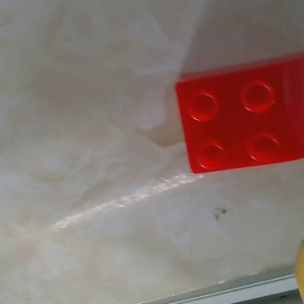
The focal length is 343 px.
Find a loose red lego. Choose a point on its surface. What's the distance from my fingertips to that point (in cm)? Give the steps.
Where the fingertips would meet: pixel (132, 256), depth ≈ 9.3 cm
Loose red lego: pixel (253, 125), depth ≈ 10.7 cm
Ahead = object depth - fingertip depth = 10.7 - 9.3 = 1.4 cm
Right of the fingertips ≈ 3.8 cm
Down from the fingertips ≈ -3.6 cm
Straight-line distance = √(ahead² + right² + down²) = √(1.4² + 3.8² + (-3.6)²) = 5.4 cm
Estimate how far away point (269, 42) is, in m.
0.117
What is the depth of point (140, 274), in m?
0.151
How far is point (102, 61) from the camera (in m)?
0.129
